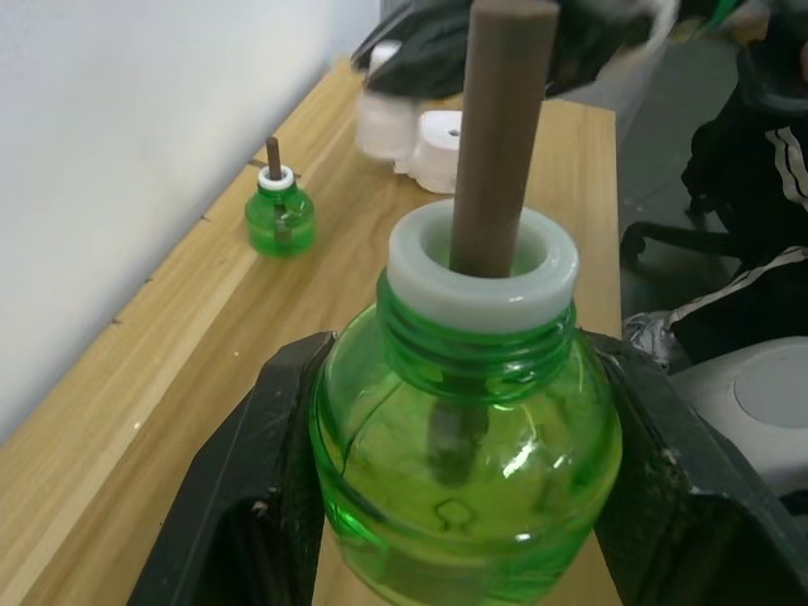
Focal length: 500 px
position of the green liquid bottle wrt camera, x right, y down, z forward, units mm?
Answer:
-76, -56, 321
